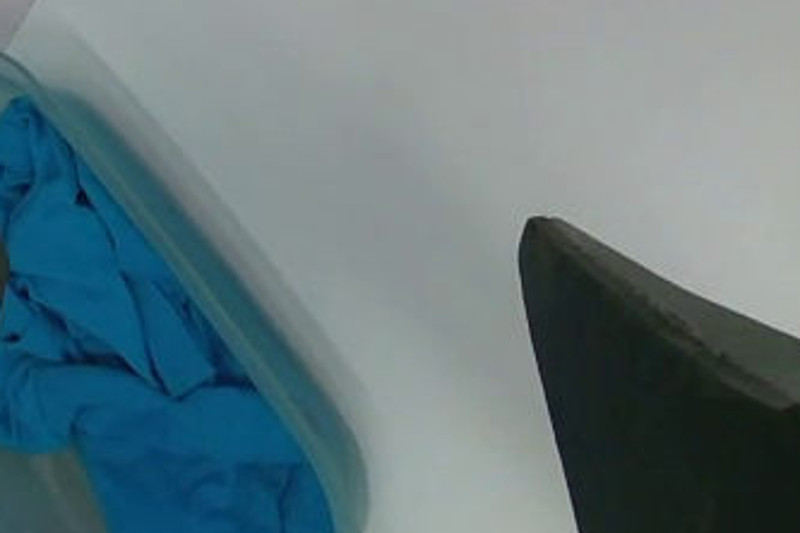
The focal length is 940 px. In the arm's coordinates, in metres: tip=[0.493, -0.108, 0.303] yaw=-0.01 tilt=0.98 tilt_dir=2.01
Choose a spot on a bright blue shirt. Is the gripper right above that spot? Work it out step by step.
Bright blue shirt: at (128, 380)
Spot straight below the gripper: (631, 153)
Offset right in the picture ≈ -0.244 m
Offset up in the picture ≈ -0.124 m
Picture right, in the arm's axes = (cos(yaw), sin(yaw)) = (cos(-0.01), sin(-0.01)) = (1.000, -0.010)
Picture up, in the arm's axes = (-sin(yaw), cos(yaw)) = (0.010, 1.000)
Move = offset right × picture right + offset up × picture up = -0.244 × (1.000, -0.010) + (-0.124) × (0.010, 1.000) = (-0.245, -0.122) m
New position = tip + move = (0.493, -0.108) + (-0.245, -0.122) = (0.248, -0.230) m
Length of the move = √((-0.245)² + (-0.122)²) = 0.274 m
Lined up (within 0.02 m)? 0.274 ≥ 0.02, so no
